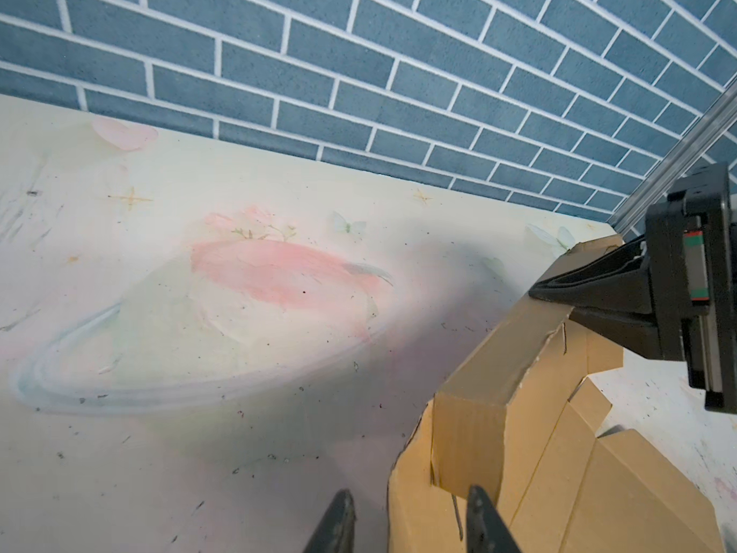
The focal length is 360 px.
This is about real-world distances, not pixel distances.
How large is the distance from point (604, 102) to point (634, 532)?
0.547 m

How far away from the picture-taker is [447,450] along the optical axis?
0.471ft

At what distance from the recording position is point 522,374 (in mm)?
144

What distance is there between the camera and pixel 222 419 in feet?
0.793

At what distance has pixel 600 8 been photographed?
0.443m

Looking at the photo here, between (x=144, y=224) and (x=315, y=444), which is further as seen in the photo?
(x=144, y=224)

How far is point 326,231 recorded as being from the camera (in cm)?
39.7

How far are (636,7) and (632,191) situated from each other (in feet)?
1.160

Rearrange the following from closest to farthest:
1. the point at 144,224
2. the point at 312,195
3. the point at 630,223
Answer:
the point at 144,224, the point at 312,195, the point at 630,223

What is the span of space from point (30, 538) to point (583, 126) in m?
0.722

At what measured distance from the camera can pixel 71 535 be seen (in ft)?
0.614

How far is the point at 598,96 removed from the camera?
1.747 ft

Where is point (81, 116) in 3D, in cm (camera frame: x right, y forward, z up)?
(-27.6, 39.4, 14.5)

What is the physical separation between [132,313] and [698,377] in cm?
33.6

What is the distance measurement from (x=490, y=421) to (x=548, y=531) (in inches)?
7.17

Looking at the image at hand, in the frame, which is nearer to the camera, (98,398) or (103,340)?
(98,398)

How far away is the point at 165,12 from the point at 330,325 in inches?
12.87

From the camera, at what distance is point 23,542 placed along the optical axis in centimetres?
18.1

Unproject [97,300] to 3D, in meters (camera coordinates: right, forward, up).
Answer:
(-0.185, 0.272, -0.016)

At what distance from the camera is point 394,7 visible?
407 millimetres

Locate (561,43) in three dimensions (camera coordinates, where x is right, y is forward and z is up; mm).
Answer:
(255, 465, 286)

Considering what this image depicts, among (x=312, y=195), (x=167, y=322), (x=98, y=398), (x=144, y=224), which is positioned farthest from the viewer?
(x=312, y=195)

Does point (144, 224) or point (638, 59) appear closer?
point (144, 224)
